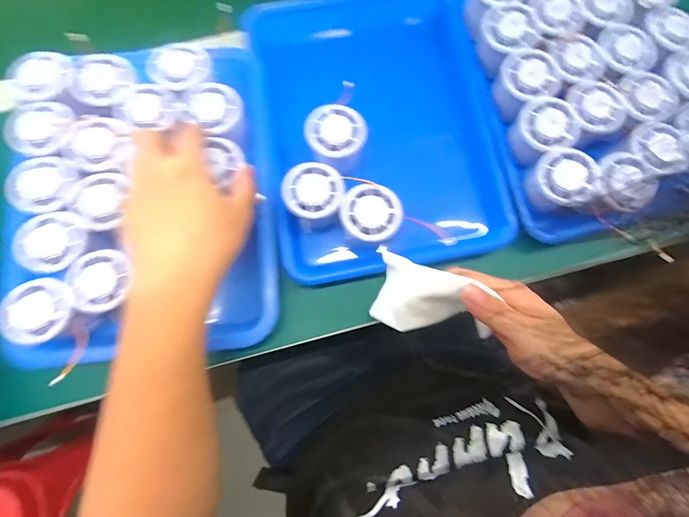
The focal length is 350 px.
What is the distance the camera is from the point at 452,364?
0.432 metres

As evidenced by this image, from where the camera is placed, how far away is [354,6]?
41.1 centimetres

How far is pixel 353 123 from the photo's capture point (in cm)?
35.0

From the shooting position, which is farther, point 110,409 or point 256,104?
point 256,104

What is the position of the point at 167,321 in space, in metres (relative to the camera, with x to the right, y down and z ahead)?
(-0.125, 0.045, 0.245)

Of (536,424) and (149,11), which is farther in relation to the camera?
(149,11)

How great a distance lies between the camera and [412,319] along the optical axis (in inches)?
12.57

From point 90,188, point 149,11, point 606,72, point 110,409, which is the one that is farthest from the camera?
point 149,11

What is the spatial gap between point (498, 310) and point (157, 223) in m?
0.265

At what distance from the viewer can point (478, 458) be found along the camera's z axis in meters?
0.318

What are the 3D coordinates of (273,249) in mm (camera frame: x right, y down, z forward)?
(-73, -9, 358)

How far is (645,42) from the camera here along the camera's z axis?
0.369m

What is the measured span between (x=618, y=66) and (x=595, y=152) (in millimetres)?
102

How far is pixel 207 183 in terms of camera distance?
10.96 inches

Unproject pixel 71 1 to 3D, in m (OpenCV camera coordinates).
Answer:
(-0.982, -0.922, 1.245)

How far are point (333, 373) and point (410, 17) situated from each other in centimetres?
44.8

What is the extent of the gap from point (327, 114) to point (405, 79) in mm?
140

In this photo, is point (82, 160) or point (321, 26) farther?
point (321, 26)

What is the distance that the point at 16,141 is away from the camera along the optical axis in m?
0.338

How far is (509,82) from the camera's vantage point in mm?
363

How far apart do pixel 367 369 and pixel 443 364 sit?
0.097 metres

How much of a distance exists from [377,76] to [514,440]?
434 millimetres

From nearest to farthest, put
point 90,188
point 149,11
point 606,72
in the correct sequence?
1. point 90,188
2. point 606,72
3. point 149,11
